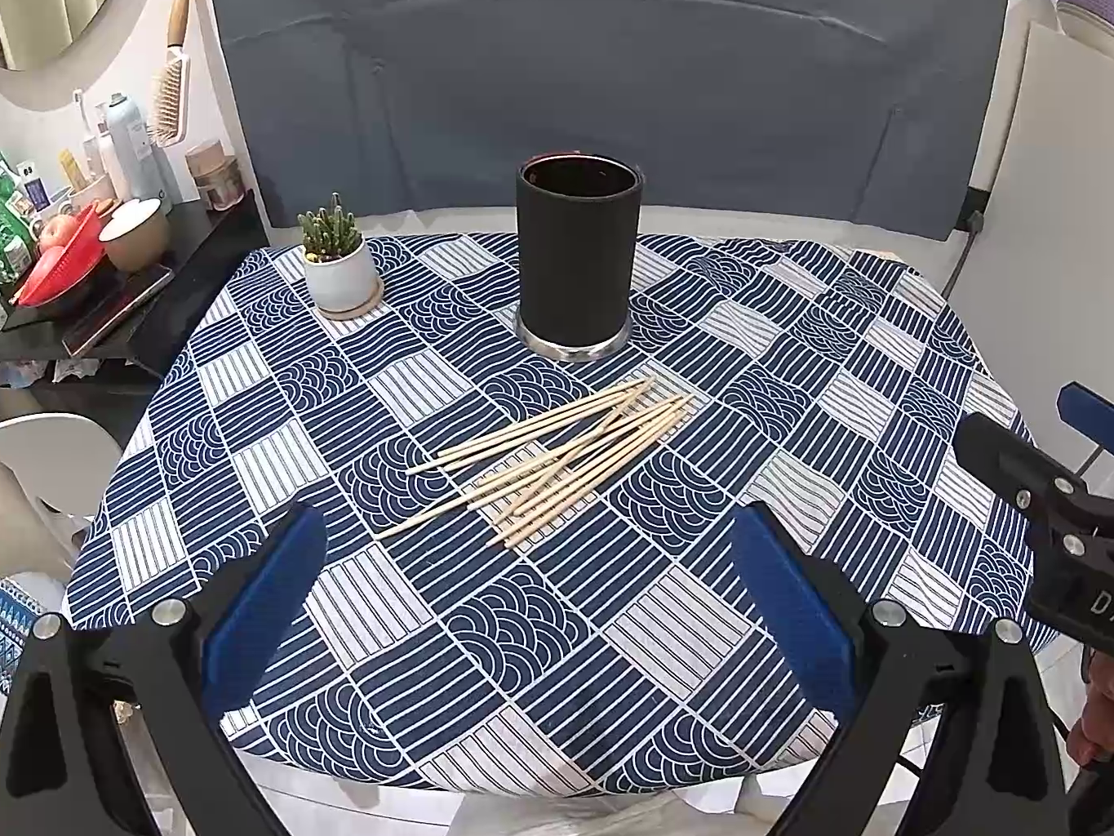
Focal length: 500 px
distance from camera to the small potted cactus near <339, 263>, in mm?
472 millimetres

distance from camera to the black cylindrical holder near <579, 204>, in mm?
367 millimetres

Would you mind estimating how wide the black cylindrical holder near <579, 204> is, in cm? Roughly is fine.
10 centimetres

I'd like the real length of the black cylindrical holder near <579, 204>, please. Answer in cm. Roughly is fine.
19 centimetres

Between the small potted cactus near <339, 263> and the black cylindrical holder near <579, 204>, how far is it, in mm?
251 millimetres

